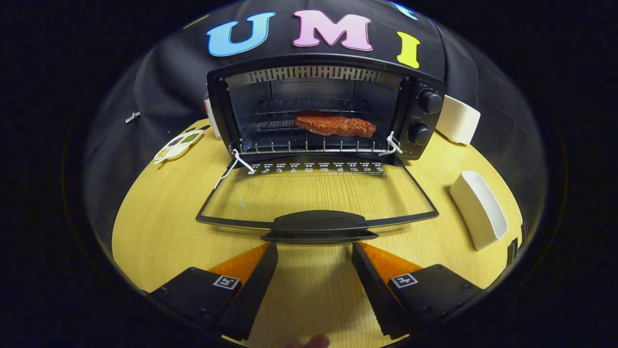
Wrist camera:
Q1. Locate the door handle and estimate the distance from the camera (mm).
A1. [318, 224], 131 mm

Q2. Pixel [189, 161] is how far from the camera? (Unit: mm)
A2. 286

